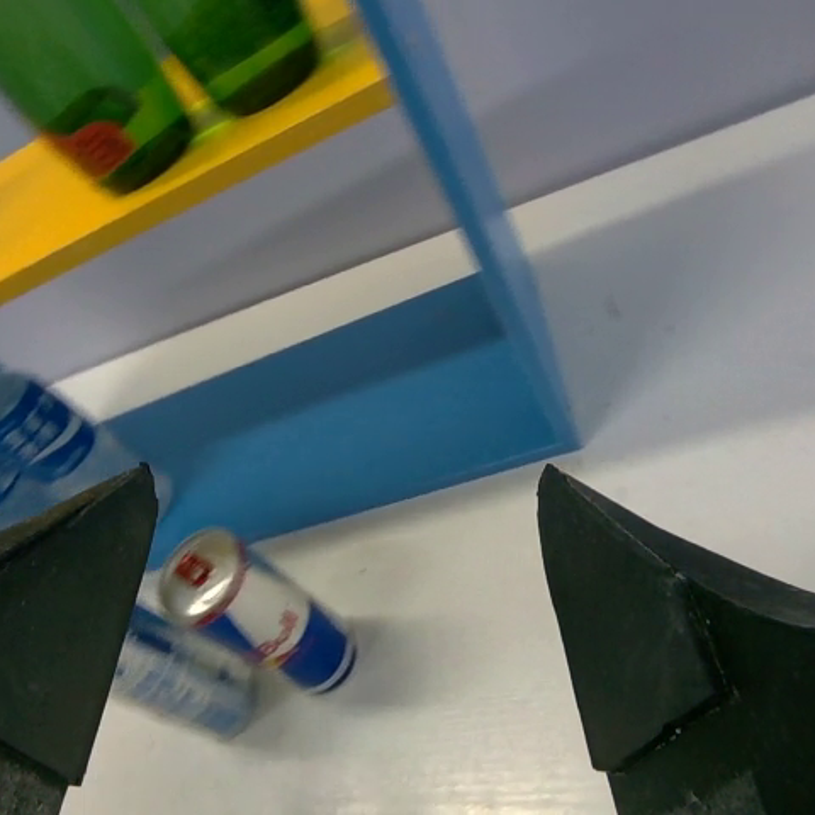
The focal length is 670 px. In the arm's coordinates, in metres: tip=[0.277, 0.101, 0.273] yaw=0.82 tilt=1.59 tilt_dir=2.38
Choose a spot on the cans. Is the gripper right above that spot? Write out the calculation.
Cans: at (260, 620)
Where the gripper would land: (618, 759)
Error right in the image ≈ -0.148 m
Error up in the image ≈ 0.060 m
Image right, in the arm's axes = (cos(yaw), sin(yaw)) = (cos(0.82), sin(0.82)) = (0.682, 0.731)
Image up, in the arm's axes = (-sin(yaw), cos(yaw)) = (-0.731, 0.682)
Move = error right × image right + error up × image up = -0.148 × (0.682, 0.731) + 0.060 × (-0.731, 0.682) = (-0.145, -0.067) m
Target = tip + move = (0.277, 0.101) + (-0.145, -0.067) = (0.132, 0.034) m
Distance to move = √((-0.145)² + (-0.067)²) = 0.160 m
Lined up (within 0.02 m)? 0.160 ≥ 0.02, so no
